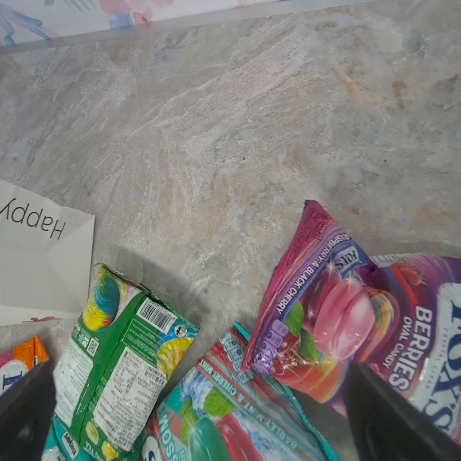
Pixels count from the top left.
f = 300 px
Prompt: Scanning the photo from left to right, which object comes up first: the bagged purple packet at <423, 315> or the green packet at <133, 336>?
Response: The green packet.

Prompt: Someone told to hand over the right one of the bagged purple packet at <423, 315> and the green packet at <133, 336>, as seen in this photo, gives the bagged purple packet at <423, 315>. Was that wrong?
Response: No.

